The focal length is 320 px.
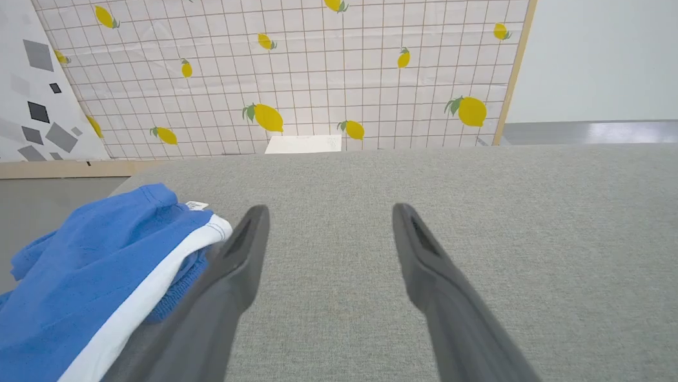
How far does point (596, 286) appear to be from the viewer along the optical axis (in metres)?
0.248

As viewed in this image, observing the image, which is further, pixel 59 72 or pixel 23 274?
pixel 59 72

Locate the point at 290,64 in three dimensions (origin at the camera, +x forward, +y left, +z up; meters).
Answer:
(0.833, 0.131, 0.338)

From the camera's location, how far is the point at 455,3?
751 mm

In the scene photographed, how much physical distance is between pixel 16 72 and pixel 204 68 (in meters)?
0.575

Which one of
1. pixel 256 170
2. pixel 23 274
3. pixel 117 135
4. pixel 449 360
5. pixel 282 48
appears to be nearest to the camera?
pixel 449 360

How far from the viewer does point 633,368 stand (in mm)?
202

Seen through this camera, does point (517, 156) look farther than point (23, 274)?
Yes

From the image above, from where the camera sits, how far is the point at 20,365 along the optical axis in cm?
16.1

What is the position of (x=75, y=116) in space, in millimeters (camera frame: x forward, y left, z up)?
(915, 824, 234)

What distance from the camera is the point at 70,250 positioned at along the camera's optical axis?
21.6cm

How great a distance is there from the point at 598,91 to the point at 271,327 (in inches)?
50.70

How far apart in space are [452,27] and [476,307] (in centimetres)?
86.5

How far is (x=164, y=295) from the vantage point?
0.228 m

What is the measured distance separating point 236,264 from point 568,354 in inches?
9.29

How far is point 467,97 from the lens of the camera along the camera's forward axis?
0.884 meters

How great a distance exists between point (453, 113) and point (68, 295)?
3.034 feet

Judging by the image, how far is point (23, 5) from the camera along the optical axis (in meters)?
0.719

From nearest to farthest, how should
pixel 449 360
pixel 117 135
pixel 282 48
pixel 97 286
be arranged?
pixel 449 360 < pixel 97 286 < pixel 282 48 < pixel 117 135

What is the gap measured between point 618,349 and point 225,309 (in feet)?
0.869

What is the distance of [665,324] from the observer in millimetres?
222

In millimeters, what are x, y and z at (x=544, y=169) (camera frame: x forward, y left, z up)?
(388, -245, 27)

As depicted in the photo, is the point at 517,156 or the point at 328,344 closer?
the point at 328,344
